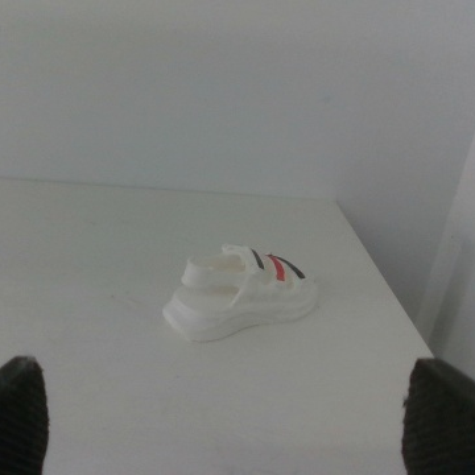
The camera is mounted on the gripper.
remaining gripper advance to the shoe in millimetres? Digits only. 270
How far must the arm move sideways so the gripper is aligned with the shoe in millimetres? right: 24
